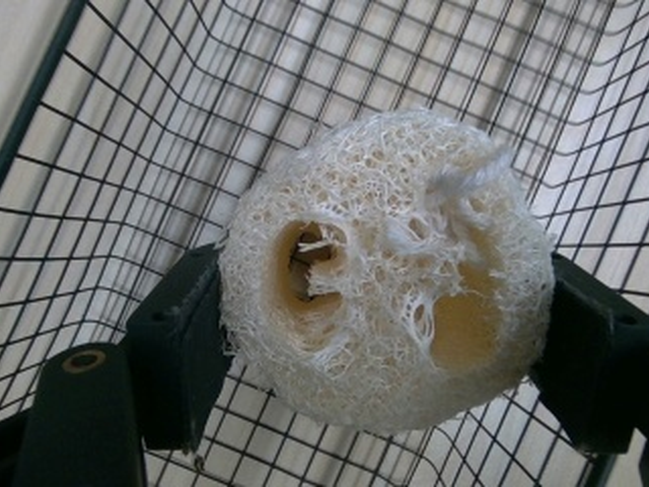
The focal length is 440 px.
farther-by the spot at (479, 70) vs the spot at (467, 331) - 9.2cm.
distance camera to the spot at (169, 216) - 17.2cm.
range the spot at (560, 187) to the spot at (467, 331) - 12.1cm.
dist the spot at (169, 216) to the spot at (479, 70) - 13.5cm.
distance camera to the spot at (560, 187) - 17.4cm.
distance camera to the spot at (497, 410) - 17.4cm.
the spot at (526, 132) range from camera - 17.3cm.
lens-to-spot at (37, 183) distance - 17.1cm.
